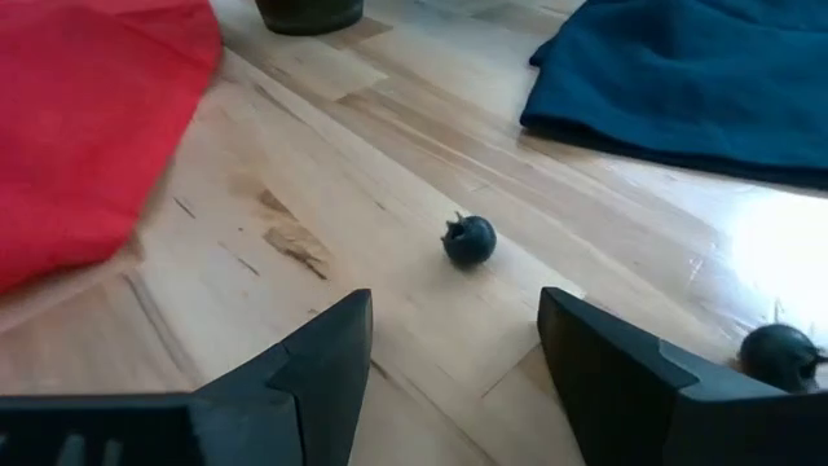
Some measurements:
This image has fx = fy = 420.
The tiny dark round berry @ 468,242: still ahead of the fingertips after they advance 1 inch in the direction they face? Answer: no
